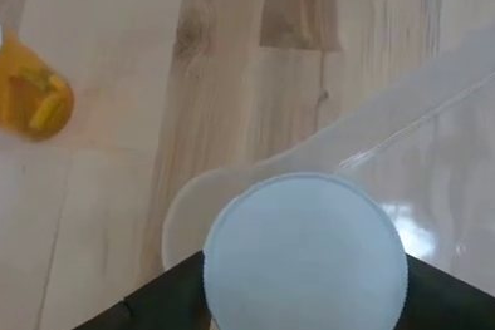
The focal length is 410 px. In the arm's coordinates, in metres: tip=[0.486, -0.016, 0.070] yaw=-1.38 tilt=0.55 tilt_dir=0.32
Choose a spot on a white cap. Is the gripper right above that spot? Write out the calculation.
White cap: at (304, 270)
Going straight down, the gripper lands at: (300, 264)
Offset right in the image ≈ 0.001 m
Offset up in the image ≈ -0.002 m
Image right, in the arm's axes = (cos(yaw), sin(yaw)) = (cos(-1.38), sin(-1.38)) = (0.190, -0.982)
Image up, in the arm's axes = (-sin(yaw), cos(yaw)) = (0.982, 0.190)
Move = offset right * image right + offset up * image up = 0.001 * (0.190, -0.982) + (-0.002) * (0.982, 0.190) = (-0.002, -0.001) m
Goal = tip + move = (0.486, -0.016) + (-0.002, -0.001) = (0.484, -0.017) m
Distance to move = sqrt((-0.002)^2 + (-0.001)^2) = 0.002 m
Lined up (within 0.02 m)? 0.002 < 0.02, so yes
